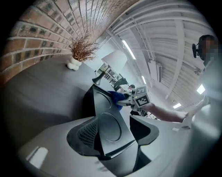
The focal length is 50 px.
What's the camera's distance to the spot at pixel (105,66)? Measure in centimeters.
344.6
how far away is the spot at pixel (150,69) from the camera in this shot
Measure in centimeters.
249.2
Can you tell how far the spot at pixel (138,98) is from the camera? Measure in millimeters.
214
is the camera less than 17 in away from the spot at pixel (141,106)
Yes.
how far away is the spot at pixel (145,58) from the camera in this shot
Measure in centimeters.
213.7
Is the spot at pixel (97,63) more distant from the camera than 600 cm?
No.
